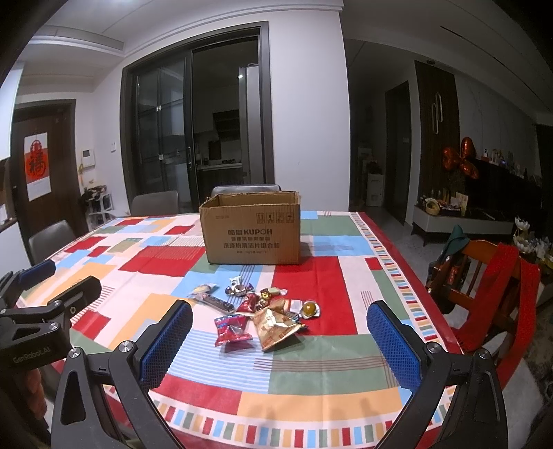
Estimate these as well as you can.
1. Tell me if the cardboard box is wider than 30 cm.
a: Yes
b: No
b
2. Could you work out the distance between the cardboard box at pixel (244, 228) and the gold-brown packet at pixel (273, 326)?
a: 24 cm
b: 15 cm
a
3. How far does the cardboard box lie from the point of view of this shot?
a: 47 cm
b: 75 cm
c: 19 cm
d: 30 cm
a
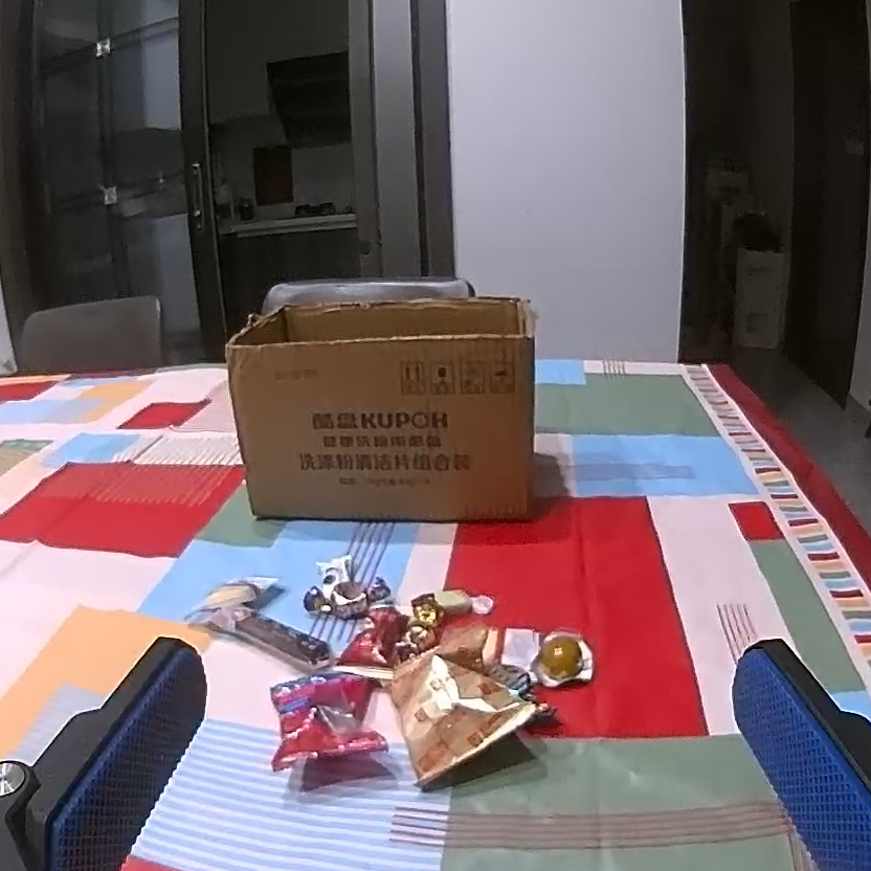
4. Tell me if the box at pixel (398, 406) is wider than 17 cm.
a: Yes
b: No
a
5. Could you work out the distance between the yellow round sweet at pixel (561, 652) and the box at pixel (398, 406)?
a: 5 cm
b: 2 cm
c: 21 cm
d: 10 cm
c
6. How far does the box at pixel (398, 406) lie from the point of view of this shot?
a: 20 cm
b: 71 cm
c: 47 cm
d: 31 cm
c
